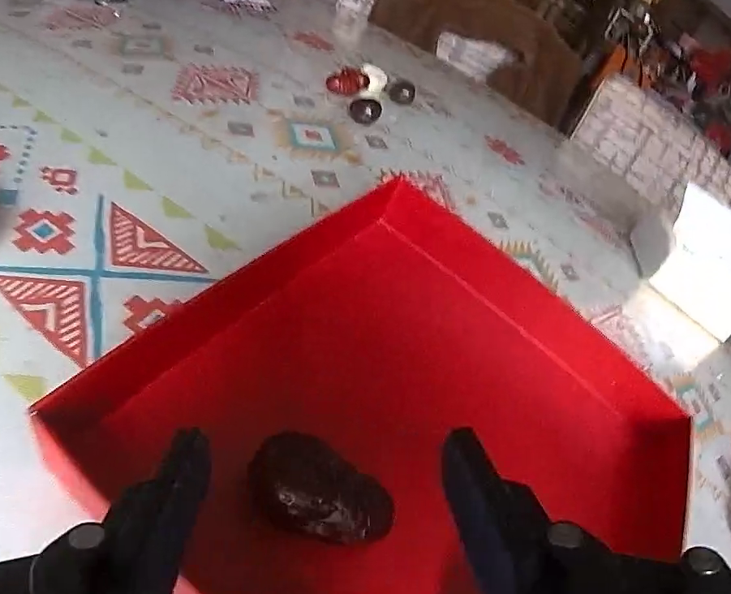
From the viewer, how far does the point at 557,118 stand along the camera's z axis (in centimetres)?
86.8

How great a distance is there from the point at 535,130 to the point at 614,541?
0.55m

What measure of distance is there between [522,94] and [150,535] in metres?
0.93

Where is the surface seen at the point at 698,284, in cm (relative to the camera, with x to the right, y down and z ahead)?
(33.1, -1.4, 41.5)

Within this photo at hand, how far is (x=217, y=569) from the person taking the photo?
0.449ft

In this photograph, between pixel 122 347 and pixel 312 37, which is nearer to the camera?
pixel 122 347

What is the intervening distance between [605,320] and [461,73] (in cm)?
47.4

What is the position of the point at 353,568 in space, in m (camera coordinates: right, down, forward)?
(-0.003, 0.094, 0.155)

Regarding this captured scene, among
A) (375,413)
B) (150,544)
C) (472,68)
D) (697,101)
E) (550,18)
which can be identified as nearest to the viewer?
(150,544)

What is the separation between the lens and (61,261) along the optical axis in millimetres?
192

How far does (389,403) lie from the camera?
212 mm

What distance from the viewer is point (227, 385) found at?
185mm

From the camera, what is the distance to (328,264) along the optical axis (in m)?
0.26

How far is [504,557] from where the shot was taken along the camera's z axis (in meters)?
0.07

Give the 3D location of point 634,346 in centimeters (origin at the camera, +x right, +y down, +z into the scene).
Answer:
(21.0, 3.7, 34.7)

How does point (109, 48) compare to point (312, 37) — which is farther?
point (312, 37)

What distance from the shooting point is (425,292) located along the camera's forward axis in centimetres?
27.4

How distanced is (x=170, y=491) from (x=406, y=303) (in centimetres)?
18.9

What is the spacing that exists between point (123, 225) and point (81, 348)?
0.08m

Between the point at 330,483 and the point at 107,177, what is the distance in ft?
0.66

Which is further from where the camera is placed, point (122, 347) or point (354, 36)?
point (354, 36)

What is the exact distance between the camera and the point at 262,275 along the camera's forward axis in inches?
8.12

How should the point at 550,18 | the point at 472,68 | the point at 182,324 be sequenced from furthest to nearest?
the point at 550,18 → the point at 472,68 → the point at 182,324
